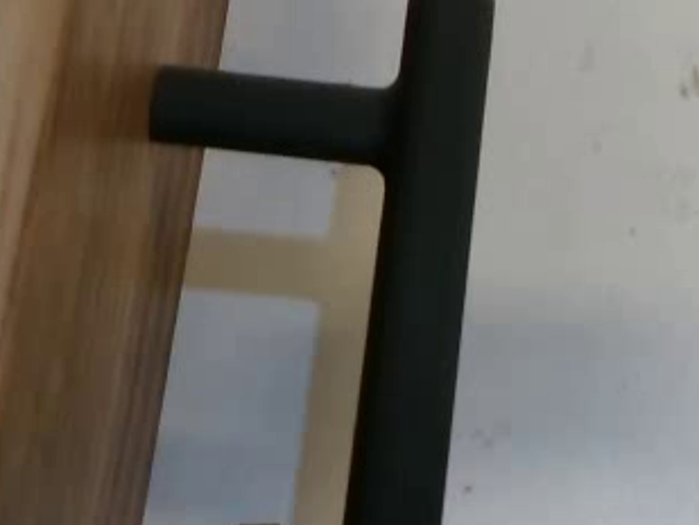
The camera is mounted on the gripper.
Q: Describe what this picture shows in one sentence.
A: A close-up of a dark bar-shaped handle joined by a short post to a wooden surface, with a pale, slightly speckled surface behind it.
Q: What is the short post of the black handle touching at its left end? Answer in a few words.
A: The brown wooden surface
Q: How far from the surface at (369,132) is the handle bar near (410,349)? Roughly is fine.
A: ~0.04 m
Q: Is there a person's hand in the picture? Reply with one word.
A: No
